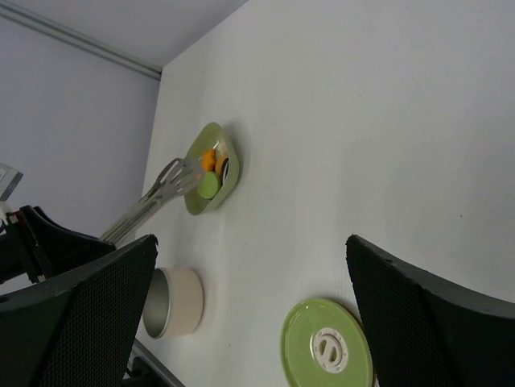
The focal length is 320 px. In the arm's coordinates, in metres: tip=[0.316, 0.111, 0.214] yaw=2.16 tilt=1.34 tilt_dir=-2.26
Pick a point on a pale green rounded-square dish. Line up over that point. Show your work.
Pale green rounded-square dish: at (213, 137)
Going straight down, the gripper lands at: (426, 267)
Gap right in the image ≈ -0.315 m
Gap up in the image ≈ 0.249 m
Image right, in the arm's axes = (cos(yaw), sin(yaw)) = (cos(2.16), sin(2.16)) = (-0.556, 0.831)
Image up, in the arm's axes = (-sin(yaw), cos(yaw)) = (-0.831, -0.556)
Move = gap right · image right + gap up · image up = -0.315 · (-0.556, 0.831) + 0.249 · (-0.831, -0.556) = (-0.032, -0.400) m
Goal = tip + move = (0.316, 0.111) + (-0.032, -0.400) = (0.284, -0.289) m
Length of the move = √((-0.032)² + (-0.400)²) = 0.401 m
Lined up to begin with (within 0.02 m)? 0.401 ≥ 0.02, so no
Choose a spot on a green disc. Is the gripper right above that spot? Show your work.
Green disc: at (210, 185)
Going straight down, the gripper lands at: (426, 267)
Gap right in the image ≈ -0.300 m
Gap up in the image ≈ 0.152 m
Image right, in the arm's axes = (cos(yaw), sin(yaw)) = (cos(2.16), sin(2.16)) = (-0.556, 0.831)
Image up, in the arm's axes = (-sin(yaw), cos(yaw)) = (-0.831, -0.556)
Move = gap right · image right + gap up · image up = -0.300 · (-0.556, 0.831) + 0.152 · (-0.831, -0.556) = (0.040, -0.334) m
Goal = tip + move = (0.316, 0.111) + (0.040, -0.334) = (0.356, -0.223) m
Length of the move = √(0.040² + (-0.334)²) = 0.336 m
Lined up (within 0.02 m)? 0.336 ≥ 0.02, so no
